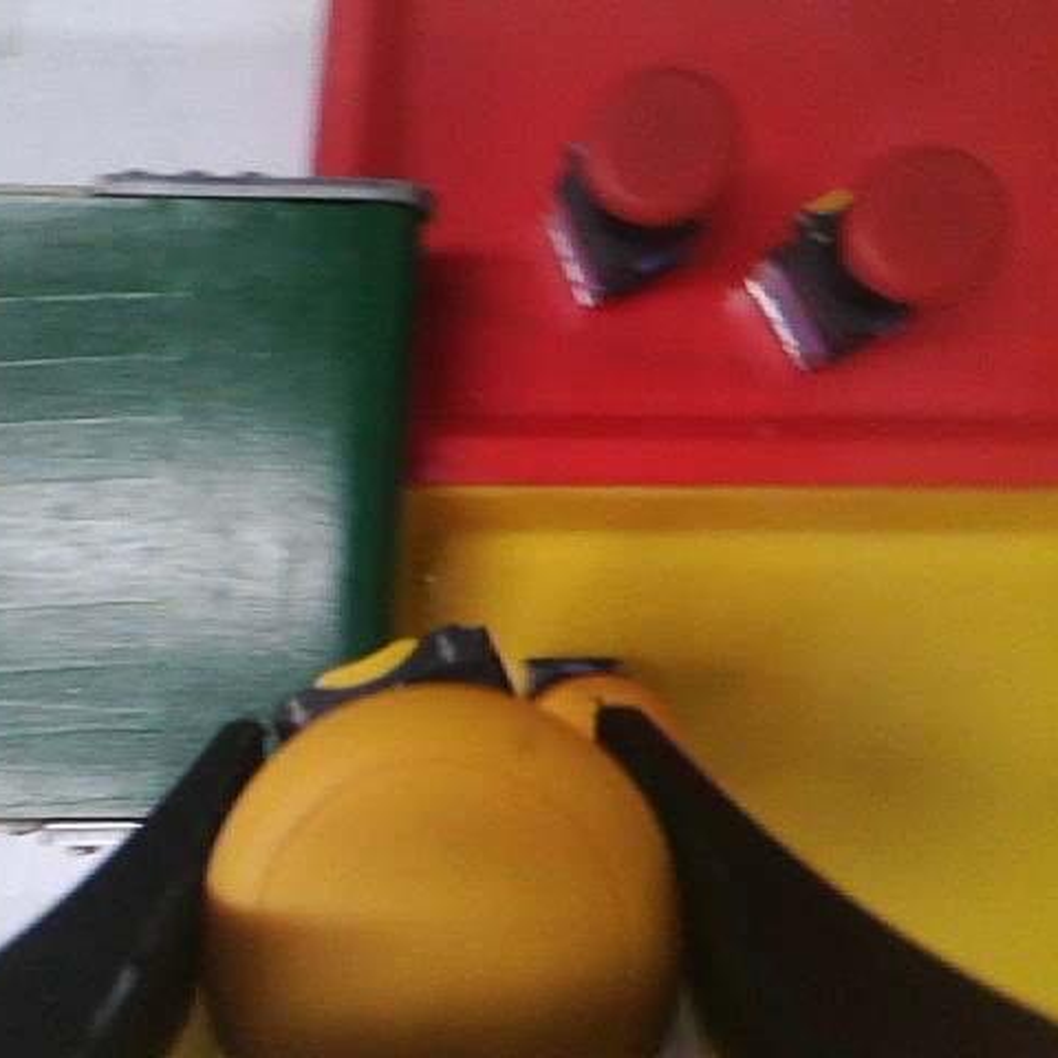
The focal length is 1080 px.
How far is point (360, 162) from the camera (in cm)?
30.4
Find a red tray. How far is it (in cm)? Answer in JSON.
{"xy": [662, 386], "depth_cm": 32.6}
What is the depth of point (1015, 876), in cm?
31.9
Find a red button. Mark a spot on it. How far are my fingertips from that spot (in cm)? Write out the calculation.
Where the fingertips would meet: pixel (450, 801), depth ≈ 11.7 cm
Red button: pixel (926, 221), depth ≈ 25.1 cm
Forward = object depth - fingertip depth = 25.1 - 11.7 = 13.4 cm
Right of the fingertips ≈ 11.3 cm
Down from the fingertips ≈ -9.7 cm
Distance = sqrt(forward^2 + right^2 + down^2) = sqrt(13.4^2 + 11.3^2 + (-9.7)^2) = 20.0 cm
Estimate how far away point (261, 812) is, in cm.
8.8
